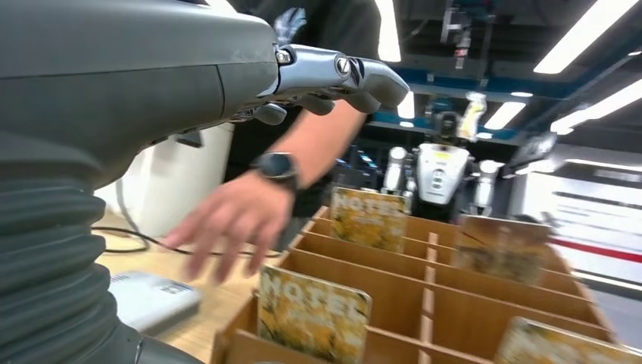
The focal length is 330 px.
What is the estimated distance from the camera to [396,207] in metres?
0.215

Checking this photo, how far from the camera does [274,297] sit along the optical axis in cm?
14.8

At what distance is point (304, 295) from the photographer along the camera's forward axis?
0.142 meters
